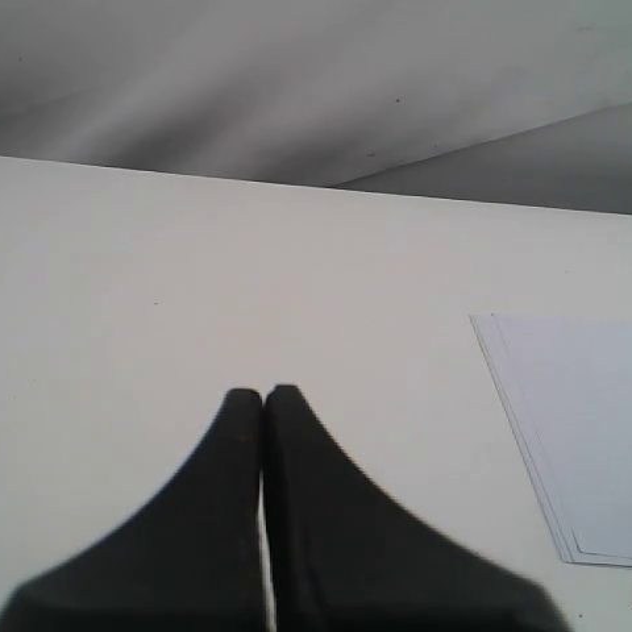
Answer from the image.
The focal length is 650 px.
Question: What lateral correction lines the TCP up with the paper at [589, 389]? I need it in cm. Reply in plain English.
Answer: That's 21.3 centimeters to the right.

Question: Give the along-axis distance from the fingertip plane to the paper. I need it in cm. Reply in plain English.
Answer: The paper is 27.3 centimeters ahead.

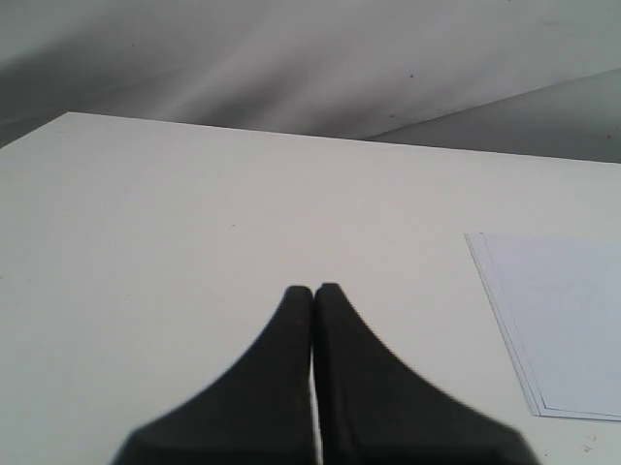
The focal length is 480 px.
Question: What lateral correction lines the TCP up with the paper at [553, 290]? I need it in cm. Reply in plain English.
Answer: That's 21.2 centimeters to the right.

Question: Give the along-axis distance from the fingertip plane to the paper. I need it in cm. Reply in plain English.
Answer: The paper is 27.0 centimeters ahead.

